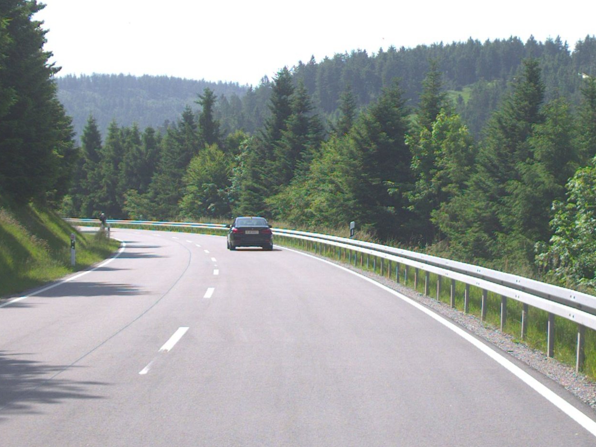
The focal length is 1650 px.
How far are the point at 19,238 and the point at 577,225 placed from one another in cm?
1798

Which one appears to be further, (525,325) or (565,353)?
(525,325)

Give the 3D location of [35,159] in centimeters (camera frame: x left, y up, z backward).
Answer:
(1093, 265, -6903)

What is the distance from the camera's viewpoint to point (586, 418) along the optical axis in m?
12.5

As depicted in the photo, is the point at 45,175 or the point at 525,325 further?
the point at 45,175

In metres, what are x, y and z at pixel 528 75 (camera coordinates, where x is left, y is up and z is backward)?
(-10.39, 6.62, -74.07)

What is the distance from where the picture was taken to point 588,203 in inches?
1766

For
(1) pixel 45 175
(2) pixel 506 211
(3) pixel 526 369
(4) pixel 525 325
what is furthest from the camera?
(1) pixel 45 175

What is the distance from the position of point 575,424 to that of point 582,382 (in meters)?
3.47

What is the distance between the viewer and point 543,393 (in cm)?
1420

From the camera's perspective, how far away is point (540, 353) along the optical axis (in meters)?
19.2

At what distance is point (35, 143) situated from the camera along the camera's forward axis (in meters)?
68.4

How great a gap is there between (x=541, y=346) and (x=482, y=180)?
194ft

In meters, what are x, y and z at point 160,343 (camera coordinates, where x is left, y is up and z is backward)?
(1.64, -1.42, -19.61)

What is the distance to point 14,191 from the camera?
217ft

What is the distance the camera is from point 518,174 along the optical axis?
66387mm

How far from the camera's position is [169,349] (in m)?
18.7

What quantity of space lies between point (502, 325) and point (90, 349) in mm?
6869

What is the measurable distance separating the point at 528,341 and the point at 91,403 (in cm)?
806

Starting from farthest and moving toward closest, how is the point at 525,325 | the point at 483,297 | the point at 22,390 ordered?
the point at 483,297 → the point at 525,325 → the point at 22,390

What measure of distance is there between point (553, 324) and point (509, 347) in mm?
1470

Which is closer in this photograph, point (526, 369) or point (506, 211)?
point (526, 369)

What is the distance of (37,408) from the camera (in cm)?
1302
